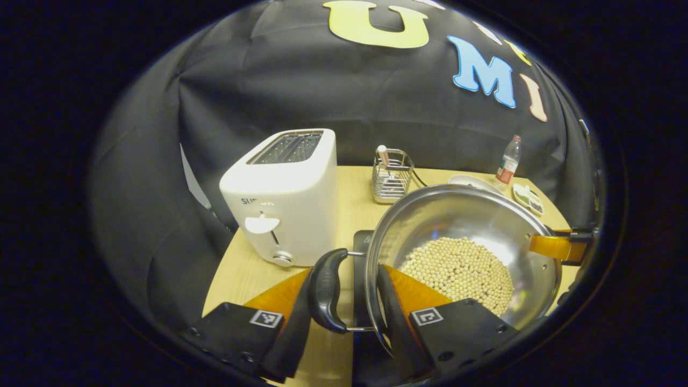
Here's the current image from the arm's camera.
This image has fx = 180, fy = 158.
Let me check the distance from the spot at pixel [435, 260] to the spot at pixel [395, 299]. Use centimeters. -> 14.3 cm.
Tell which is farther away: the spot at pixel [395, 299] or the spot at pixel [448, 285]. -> The spot at pixel [448, 285].
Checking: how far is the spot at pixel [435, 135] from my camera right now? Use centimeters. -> 46.5 cm.
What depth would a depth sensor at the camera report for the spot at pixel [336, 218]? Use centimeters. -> 29.9 cm.
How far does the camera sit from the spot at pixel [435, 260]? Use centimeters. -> 19.2 cm.
